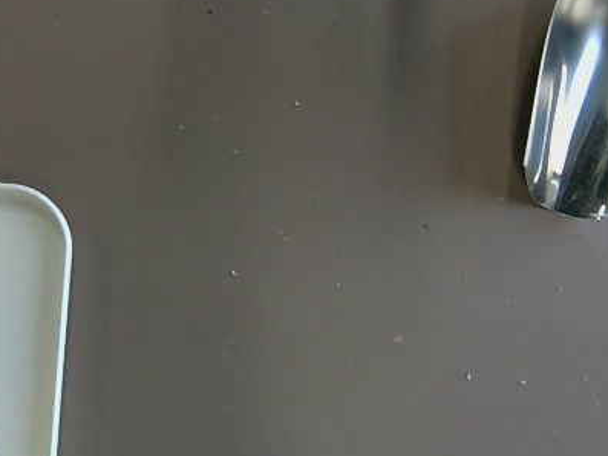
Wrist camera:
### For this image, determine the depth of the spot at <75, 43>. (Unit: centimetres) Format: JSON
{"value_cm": 38.8}

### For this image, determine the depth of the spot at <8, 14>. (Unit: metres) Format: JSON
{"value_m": 0.388}

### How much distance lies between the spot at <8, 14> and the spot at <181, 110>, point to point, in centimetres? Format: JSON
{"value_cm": 11.1}

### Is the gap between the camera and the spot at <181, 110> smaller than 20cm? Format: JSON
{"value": false}

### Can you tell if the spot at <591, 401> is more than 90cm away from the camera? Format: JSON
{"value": false}

